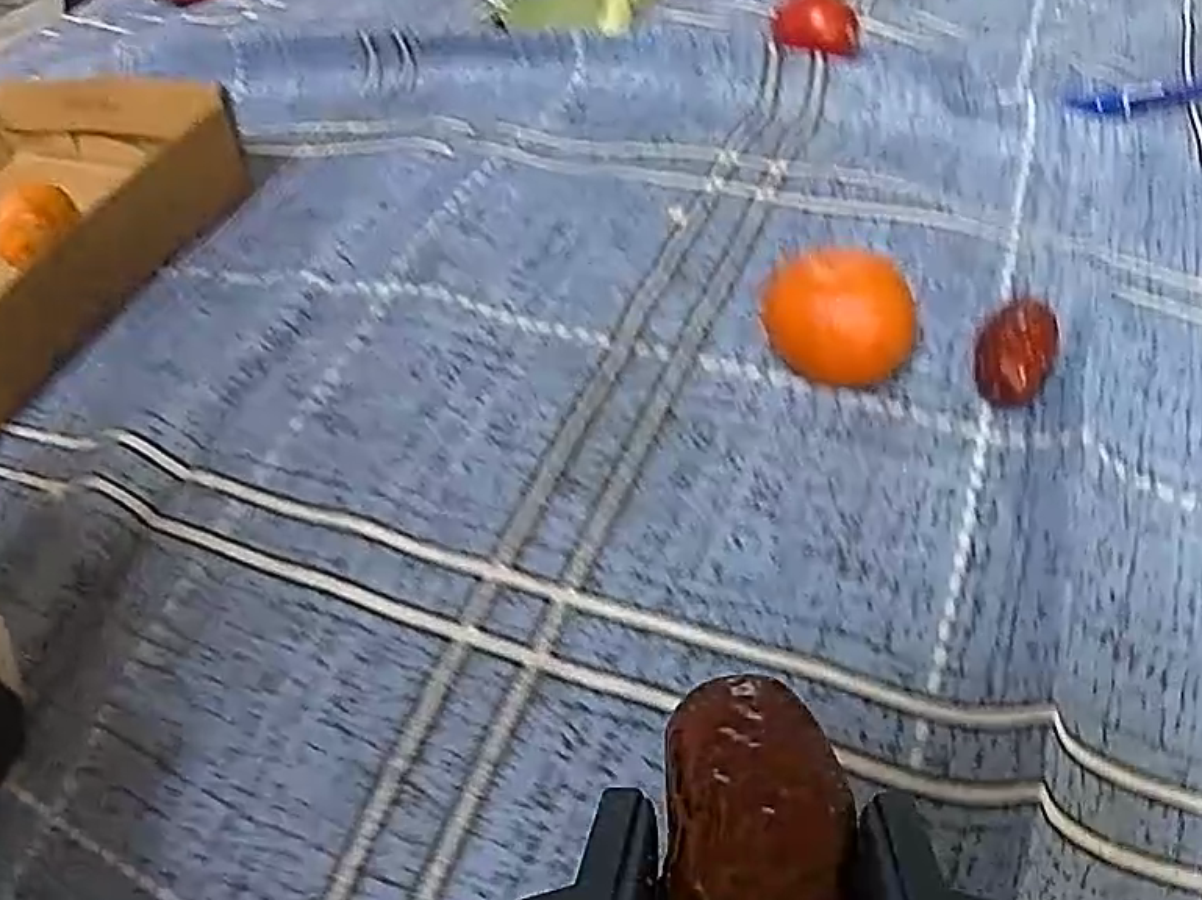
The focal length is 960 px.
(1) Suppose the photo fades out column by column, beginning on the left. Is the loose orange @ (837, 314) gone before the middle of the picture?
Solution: no
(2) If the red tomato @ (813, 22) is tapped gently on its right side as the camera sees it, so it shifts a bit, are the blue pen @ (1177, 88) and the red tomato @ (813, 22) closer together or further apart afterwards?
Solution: further apart
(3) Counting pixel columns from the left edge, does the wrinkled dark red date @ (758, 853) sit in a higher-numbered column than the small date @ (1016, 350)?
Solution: no
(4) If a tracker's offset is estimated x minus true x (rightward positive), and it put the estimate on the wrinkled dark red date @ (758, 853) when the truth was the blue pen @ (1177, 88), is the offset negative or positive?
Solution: negative
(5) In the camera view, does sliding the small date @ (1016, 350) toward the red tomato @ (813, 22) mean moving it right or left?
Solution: left
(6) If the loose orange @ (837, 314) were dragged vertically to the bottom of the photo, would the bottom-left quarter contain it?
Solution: no
